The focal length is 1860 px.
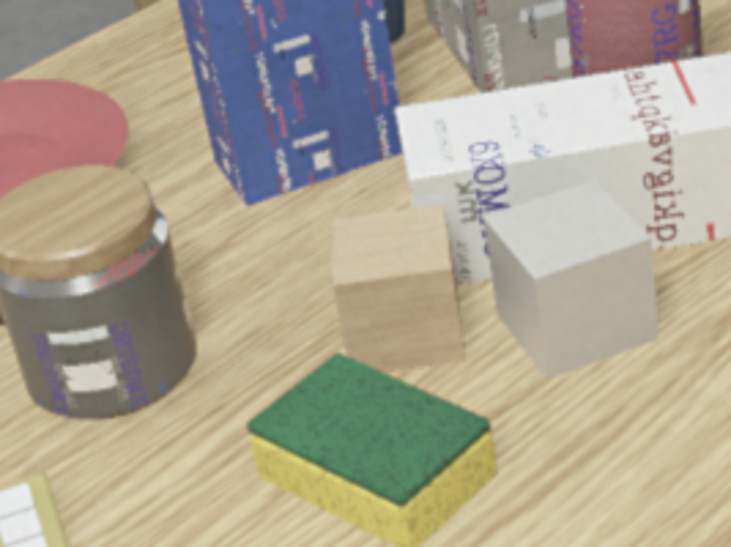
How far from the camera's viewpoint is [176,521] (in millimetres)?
844

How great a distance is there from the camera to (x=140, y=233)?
0.873m

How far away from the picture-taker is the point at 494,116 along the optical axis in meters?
0.955

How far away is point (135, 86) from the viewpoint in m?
1.185

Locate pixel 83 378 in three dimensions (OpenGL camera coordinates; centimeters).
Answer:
(-13.1, -4.9, -89.0)

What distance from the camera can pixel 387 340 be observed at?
0.896 m

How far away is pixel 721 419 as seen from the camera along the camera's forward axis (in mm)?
840

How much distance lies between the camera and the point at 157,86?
118.1cm

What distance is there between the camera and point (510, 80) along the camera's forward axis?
1098 millimetres

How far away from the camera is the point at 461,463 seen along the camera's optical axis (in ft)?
2.647
